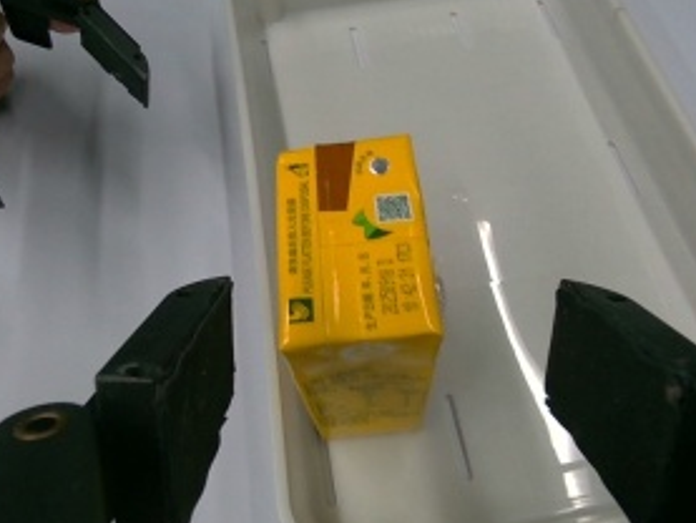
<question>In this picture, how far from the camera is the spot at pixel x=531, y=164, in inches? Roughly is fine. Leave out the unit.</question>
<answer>12</answer>
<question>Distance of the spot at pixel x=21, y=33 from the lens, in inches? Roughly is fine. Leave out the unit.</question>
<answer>10</answer>
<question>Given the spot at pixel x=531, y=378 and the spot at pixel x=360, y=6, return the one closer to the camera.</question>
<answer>spot at pixel x=531, y=378</answer>
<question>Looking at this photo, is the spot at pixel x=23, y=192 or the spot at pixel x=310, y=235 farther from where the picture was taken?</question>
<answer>spot at pixel x=23, y=192</answer>
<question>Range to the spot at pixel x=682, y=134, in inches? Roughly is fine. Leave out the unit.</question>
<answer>10</answer>
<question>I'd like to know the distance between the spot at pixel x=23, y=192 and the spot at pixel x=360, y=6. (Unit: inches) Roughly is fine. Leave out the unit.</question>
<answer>9</answer>
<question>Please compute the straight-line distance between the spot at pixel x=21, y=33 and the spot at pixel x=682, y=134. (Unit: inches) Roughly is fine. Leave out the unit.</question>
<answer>13</answer>
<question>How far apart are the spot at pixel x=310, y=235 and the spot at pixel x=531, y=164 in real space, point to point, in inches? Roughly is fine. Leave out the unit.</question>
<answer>8</answer>
